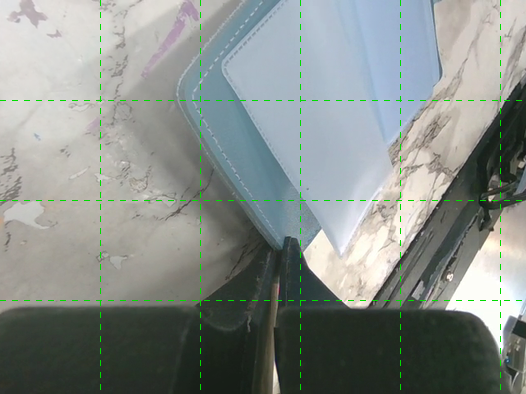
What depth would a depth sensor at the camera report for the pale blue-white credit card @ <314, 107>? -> It's roughly 13.0 cm from the lens.
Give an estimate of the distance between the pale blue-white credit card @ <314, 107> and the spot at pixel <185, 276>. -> 7.7 cm
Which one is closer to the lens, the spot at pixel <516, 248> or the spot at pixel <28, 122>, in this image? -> The spot at pixel <28, 122>.
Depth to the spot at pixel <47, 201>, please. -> Around 9.6 cm.
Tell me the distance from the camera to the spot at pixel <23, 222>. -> Maybe 9.4 cm.
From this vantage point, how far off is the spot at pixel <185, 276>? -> The spot at pixel <185, 276> sits about 12.9 cm away.
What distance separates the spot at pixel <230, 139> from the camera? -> Roughly 10.7 cm from the viewpoint.
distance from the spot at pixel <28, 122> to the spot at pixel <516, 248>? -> Somewhere around 57.1 cm.
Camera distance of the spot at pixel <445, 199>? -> I'd estimate 26.6 cm.
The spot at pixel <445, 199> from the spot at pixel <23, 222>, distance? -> That's roughly 26.6 cm.
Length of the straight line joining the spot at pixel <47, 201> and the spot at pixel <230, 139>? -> I'd say 5.0 cm.
